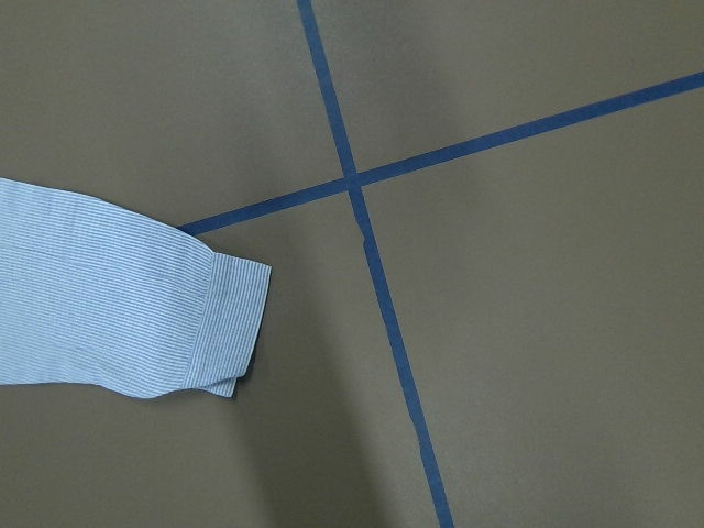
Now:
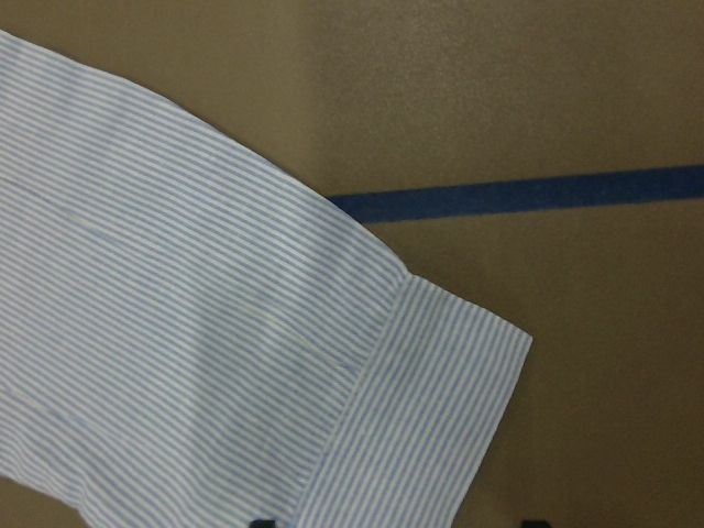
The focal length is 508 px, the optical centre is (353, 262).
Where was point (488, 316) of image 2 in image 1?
[250, 261]
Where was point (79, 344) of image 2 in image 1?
[83, 315]
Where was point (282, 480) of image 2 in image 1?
[184, 348]
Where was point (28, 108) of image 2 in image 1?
[30, 214]
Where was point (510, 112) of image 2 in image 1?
[242, 178]
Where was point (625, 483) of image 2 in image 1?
[313, 313]
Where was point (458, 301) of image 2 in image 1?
[237, 259]
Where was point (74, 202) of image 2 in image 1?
[64, 253]
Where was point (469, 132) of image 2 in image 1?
[228, 189]
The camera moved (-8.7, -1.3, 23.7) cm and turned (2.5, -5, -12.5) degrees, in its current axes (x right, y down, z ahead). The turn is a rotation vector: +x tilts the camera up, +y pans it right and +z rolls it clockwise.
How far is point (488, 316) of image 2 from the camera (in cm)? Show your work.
Same point in image 1: (250, 261)
Lens distortion: small
Corrected for the turn = (250, 261) rotated by (-2.5, 5, 12.5) degrees = (295, 266)
Disparity in x = 295 − 488 = -193 px
Pixels from centre = 295 − 353 = -58 px
Depth = (focal length × move right − pixels from centre × move ahead) ÷ disparity = (508 × (-8.7) − (-58) × 23.7) ÷ (-193) = (-4419.6 − (-1374.6)) ÷ (-193) = -3045 ÷ (-193) = 15.8 cm
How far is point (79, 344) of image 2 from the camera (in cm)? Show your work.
Same point in image 1: (83, 315)
Lens distortion: small
Corrected for the turn = (83, 315) rotated by (-2.5, 5, 12.5) degrees = (129, 282)
Disparity in y = 282 − 344 = -62 px
Pixels from centre = 282 − 262 = 20 px
Depth = (focal length × move down − pixels from centre × move ahead) ÷ disparity = (508 × (-1.3) − 20 × 23.7) ÷ (-62) = (-660.4 − 474) ÷ (-62) = -1134.4 ÷ (-62) = 18.3 cm
